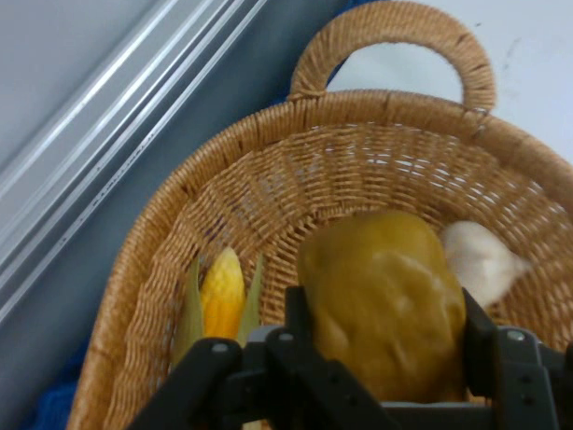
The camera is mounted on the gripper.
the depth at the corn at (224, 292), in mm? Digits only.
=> 337
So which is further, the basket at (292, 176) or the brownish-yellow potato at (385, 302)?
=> basket
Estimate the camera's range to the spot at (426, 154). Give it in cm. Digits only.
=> 35
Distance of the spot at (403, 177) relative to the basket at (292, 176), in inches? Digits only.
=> 3
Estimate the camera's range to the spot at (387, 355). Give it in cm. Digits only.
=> 15
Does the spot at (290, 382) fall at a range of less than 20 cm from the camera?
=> Yes.
